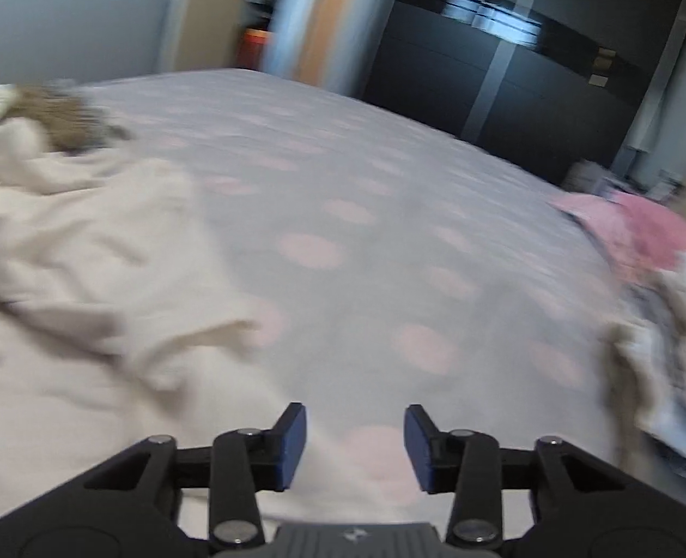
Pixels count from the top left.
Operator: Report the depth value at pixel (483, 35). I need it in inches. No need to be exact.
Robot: 78 in
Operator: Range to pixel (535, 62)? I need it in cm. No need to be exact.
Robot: 194 cm
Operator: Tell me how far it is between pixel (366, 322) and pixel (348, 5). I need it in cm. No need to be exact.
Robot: 240 cm
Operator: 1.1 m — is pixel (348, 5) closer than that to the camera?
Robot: no
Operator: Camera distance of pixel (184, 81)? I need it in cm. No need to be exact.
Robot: 114 cm
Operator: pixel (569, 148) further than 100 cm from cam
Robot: yes
